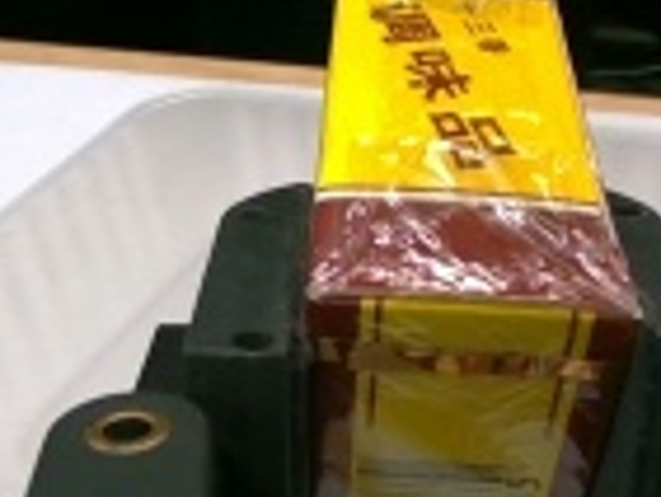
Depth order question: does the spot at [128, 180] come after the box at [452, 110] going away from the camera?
Yes.
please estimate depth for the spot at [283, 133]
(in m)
About 0.328 meters.
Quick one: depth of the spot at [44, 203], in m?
About 0.293 meters.
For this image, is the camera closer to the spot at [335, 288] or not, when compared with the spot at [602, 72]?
Yes.
